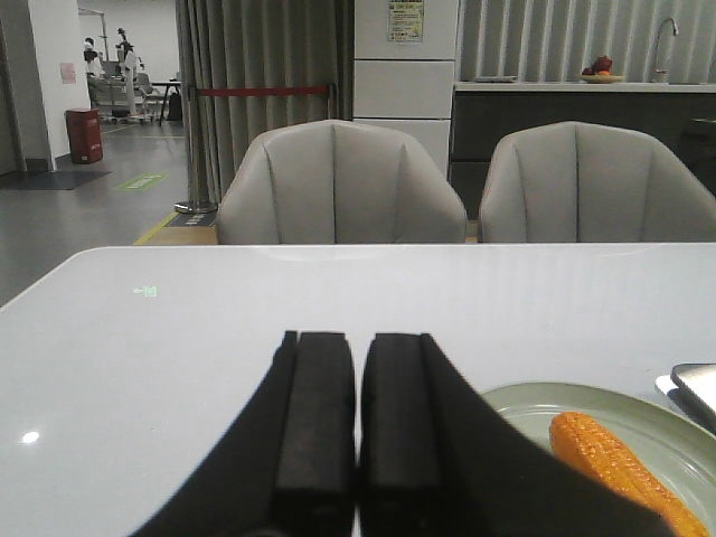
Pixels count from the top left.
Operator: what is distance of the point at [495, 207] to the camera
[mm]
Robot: 1101
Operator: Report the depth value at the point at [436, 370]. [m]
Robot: 0.099
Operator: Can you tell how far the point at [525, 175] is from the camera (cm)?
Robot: 117.2
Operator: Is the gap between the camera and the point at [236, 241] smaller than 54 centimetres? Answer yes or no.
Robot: No
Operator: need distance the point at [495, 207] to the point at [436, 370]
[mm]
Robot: 1040
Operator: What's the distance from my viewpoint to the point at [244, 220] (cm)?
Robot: 103.6
